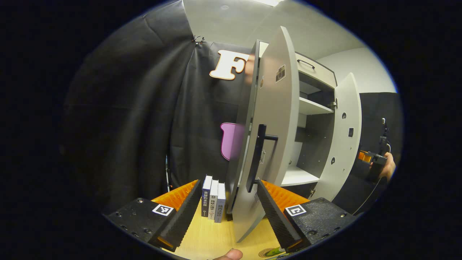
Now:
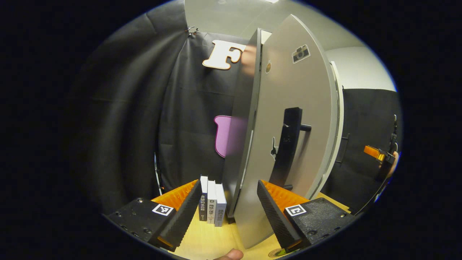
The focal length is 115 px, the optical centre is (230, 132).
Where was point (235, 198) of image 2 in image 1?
[233, 195]
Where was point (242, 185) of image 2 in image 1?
[239, 184]
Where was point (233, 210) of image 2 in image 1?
[231, 207]
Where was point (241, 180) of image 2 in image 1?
[239, 179]
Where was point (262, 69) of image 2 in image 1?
[258, 83]
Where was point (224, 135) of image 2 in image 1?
[229, 140]
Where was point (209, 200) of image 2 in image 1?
[211, 195]
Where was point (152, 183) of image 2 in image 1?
[162, 182]
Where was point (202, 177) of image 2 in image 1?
[207, 177]
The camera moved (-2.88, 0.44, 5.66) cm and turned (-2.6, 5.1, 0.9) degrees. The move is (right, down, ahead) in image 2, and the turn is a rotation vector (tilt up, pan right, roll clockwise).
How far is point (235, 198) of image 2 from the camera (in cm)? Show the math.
Match in image 1: (233, 195)
Lens distortion: too large to triangulate
Depth by eye ≈ 27.5 cm
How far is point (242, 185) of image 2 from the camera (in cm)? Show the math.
Match in image 1: (239, 184)
Lens distortion: too large to triangulate
Depth by eye ≈ 27.0 cm
